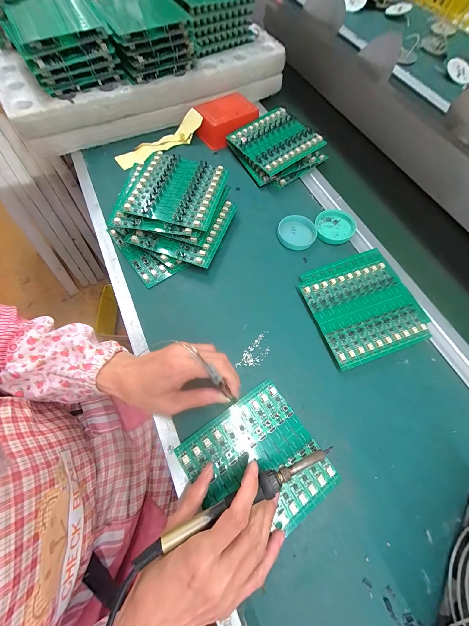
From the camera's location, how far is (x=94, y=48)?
15.50 inches

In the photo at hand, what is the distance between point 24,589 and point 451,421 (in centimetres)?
45.2

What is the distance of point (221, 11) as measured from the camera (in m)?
0.458

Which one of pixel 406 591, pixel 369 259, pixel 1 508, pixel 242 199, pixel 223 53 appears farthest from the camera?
pixel 223 53

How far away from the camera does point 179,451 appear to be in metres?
0.266

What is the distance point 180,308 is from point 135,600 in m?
0.281

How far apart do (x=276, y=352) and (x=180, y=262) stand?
201 mm

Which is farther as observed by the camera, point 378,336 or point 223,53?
point 223,53

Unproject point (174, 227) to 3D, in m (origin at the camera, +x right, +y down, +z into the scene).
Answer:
(-0.086, -0.123, 0.338)

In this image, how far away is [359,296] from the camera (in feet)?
1.113

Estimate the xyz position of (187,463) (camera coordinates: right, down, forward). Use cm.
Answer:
(-5.2, 16.8, 26.1)

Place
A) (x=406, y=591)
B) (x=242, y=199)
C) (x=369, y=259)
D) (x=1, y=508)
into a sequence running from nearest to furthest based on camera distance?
1. (x=1, y=508)
2. (x=406, y=591)
3. (x=369, y=259)
4. (x=242, y=199)

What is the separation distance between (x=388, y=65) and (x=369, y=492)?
85.4 cm

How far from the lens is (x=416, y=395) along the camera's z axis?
0.307m

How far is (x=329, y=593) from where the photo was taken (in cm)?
22.9

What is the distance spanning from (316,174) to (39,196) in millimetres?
856

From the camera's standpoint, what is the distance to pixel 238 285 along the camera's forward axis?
1.188 ft

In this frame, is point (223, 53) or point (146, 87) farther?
point (223, 53)

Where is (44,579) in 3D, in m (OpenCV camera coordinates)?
(-0.154, 0.216, 0.189)

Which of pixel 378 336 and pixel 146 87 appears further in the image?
pixel 146 87

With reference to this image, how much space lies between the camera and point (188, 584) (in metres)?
0.185

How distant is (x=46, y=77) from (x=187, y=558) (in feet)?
2.216

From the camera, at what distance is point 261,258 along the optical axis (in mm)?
384
